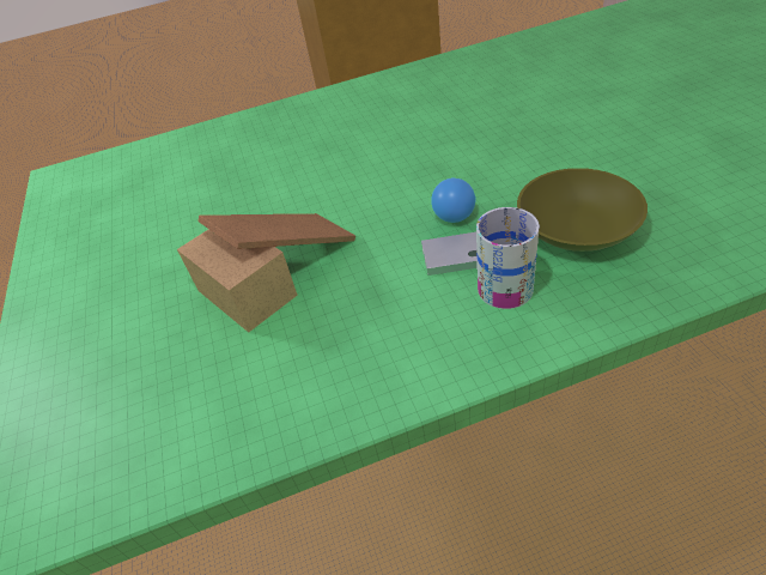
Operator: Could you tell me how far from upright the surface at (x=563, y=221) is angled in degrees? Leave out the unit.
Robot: 90
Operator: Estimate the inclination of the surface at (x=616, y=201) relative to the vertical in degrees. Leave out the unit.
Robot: 45
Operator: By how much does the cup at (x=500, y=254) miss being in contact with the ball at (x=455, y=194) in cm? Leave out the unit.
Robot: 6.6
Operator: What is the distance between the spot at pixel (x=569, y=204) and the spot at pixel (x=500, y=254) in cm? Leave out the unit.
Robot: 16.3
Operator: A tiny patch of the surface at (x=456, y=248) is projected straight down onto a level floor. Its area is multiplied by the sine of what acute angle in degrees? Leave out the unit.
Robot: 90
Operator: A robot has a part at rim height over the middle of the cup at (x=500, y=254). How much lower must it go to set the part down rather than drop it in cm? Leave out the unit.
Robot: 6.8
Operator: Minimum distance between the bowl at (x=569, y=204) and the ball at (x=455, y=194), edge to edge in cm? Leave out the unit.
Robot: 4.1
